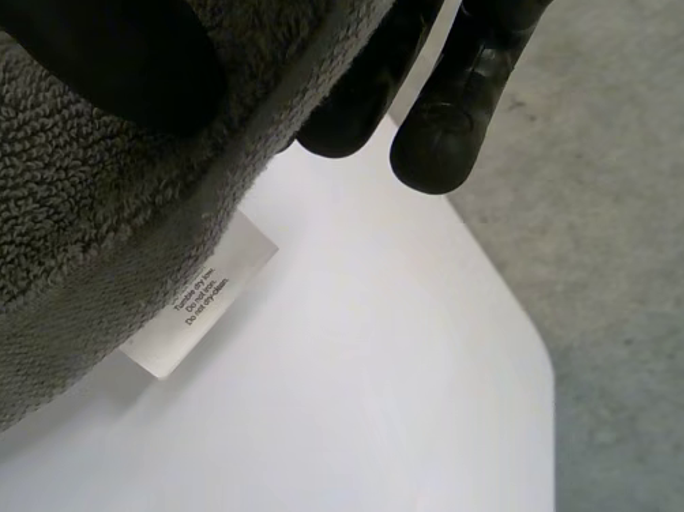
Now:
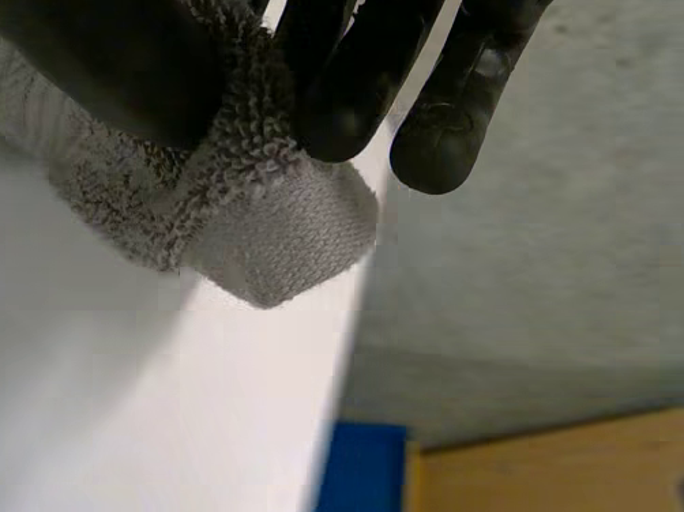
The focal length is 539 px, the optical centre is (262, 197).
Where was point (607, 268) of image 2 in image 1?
out of view
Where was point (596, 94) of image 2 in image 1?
out of view
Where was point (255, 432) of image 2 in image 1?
out of view
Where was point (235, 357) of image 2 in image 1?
out of view
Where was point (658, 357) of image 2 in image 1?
out of view
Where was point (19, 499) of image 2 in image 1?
out of view
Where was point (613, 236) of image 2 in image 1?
out of view
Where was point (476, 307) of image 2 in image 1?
out of view
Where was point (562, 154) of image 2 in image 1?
out of view
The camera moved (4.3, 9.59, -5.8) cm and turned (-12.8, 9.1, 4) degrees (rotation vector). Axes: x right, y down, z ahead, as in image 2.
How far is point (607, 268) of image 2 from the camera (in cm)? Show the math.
Same point in image 1: out of view, so can't triangulate
Estimated depth ≈ 68.1 cm
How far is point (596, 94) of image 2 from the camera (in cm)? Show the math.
Same point in image 1: out of view, so can't triangulate
Estimated depth ≈ 58.4 cm
